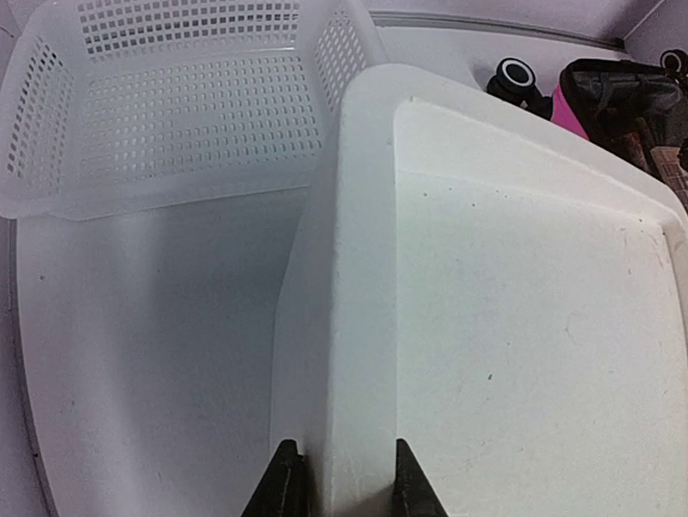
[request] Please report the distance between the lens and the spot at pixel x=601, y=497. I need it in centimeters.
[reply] 11.4 cm
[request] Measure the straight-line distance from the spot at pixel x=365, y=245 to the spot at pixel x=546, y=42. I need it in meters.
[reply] 0.717 m
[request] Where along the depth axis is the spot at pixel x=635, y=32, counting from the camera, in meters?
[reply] 0.659 m
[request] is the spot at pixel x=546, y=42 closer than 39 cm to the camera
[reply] nope
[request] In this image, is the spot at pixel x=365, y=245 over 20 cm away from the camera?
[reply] nope
